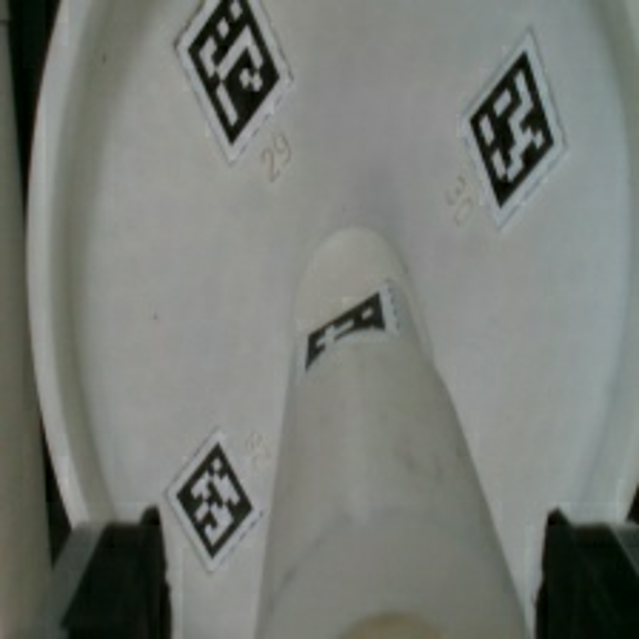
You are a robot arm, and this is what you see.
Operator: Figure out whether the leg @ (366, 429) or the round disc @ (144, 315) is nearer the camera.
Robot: The leg
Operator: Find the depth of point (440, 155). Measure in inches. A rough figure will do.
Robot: 6 inches
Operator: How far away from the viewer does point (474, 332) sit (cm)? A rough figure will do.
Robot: 16 centimeters
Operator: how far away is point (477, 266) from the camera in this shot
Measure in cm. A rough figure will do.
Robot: 16 centimeters
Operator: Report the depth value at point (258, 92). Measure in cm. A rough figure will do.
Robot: 14 centimeters
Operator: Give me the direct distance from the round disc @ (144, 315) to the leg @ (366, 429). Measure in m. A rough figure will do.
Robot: 0.11 meters
